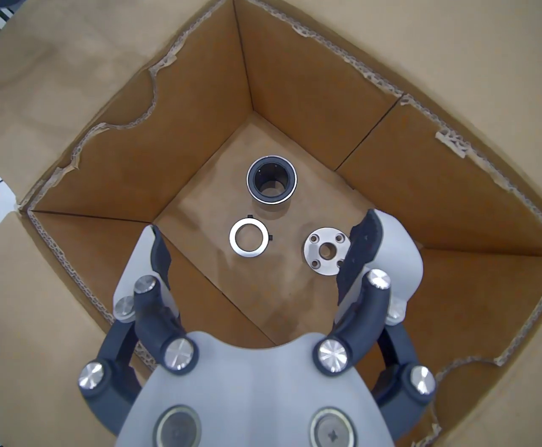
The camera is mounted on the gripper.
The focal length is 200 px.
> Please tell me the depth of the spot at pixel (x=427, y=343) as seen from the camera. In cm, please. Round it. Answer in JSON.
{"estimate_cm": 15}
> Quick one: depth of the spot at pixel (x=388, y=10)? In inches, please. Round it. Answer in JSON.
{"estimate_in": 4}
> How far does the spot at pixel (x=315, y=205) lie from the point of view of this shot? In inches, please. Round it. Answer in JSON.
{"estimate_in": 10}
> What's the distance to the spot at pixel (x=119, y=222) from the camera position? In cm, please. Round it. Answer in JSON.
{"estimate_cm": 22}
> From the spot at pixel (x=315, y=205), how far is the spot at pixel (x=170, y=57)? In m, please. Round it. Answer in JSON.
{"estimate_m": 0.21}
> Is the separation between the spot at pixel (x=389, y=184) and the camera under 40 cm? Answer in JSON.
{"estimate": true}
